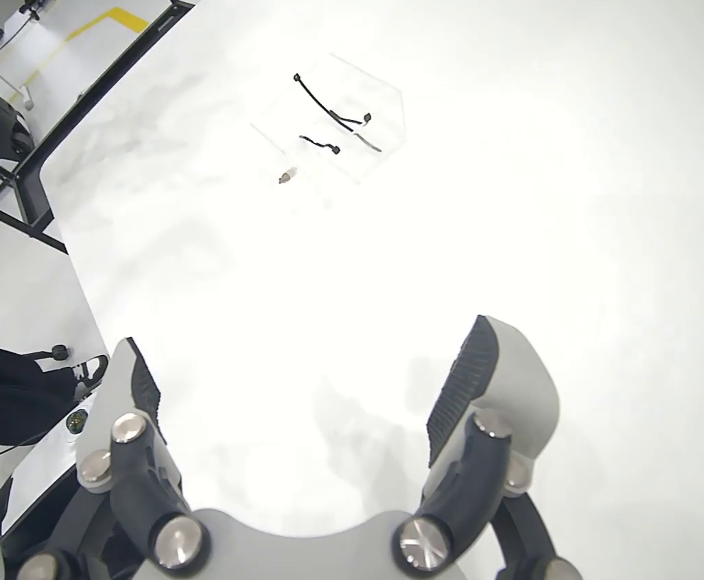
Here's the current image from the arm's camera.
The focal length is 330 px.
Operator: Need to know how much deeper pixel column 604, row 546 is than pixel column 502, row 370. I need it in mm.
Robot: 74
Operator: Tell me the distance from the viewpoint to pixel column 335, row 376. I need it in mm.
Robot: 233
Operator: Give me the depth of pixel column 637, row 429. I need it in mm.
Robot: 178
